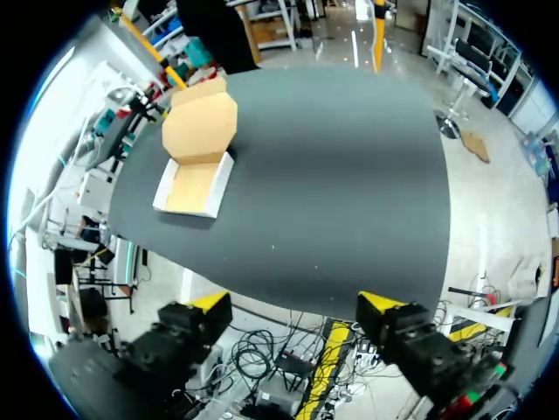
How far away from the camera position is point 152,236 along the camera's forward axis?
411 millimetres

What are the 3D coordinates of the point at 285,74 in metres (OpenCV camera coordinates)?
(-0.022, -0.494, 0.457)

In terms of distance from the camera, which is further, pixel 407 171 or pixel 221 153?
pixel 221 153

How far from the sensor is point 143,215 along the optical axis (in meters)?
0.438

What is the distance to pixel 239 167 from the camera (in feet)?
1.286

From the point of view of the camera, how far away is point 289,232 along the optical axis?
336mm

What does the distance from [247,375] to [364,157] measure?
125.3cm

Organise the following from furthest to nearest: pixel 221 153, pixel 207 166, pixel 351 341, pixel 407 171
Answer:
1. pixel 351 341
2. pixel 207 166
3. pixel 221 153
4. pixel 407 171

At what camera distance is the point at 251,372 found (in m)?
0.847

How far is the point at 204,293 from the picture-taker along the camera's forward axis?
1135 mm

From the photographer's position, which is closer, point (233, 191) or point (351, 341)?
point (233, 191)

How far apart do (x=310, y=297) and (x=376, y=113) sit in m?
0.447

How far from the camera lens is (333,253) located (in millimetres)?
313

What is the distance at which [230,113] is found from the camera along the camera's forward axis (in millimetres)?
314

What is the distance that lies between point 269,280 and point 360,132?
1.205ft

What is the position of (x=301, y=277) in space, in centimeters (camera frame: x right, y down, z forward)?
(1.8, 9.4, 31.4)

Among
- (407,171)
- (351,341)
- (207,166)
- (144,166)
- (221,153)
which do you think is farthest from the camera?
(351,341)

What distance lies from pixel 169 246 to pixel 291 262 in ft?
1.046

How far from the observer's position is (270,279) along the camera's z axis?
32.4 centimetres

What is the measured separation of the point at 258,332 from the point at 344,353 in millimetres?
529

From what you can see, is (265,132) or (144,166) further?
(144,166)

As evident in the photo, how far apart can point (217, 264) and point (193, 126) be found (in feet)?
1.074

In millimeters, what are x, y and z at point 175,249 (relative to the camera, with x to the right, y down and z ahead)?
(-287, 62, 382)
